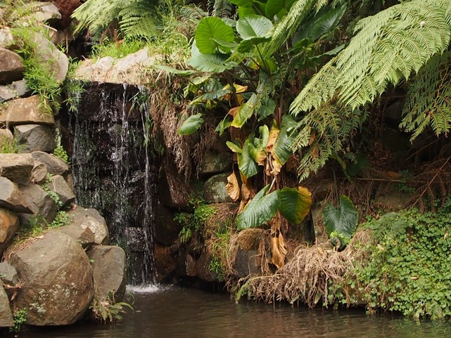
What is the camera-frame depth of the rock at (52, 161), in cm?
678.1
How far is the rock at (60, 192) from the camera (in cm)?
650.0
